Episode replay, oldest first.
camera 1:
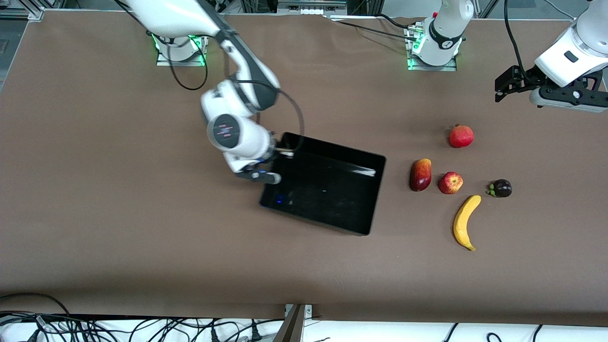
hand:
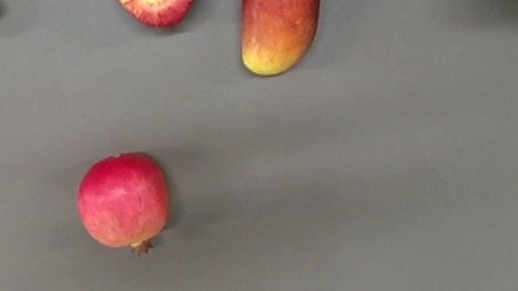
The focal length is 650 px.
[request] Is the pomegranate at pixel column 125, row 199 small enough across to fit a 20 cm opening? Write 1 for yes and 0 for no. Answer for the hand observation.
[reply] 1
